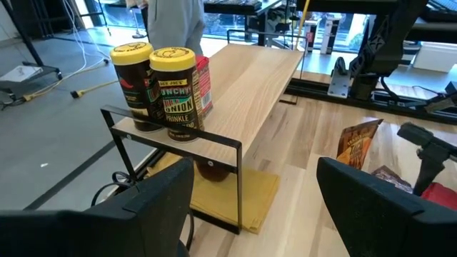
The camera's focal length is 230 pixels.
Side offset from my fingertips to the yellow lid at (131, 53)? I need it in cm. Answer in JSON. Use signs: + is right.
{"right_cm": -12.1}
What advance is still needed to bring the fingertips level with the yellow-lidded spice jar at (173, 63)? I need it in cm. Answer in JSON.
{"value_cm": 14.9}
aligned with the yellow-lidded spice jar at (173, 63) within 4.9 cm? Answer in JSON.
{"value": false}
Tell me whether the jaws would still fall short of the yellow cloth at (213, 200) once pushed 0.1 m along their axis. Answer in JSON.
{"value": true}
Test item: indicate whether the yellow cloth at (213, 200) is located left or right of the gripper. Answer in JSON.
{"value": "left"}
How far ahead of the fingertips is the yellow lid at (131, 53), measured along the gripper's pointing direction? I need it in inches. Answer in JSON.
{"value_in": 6.7}
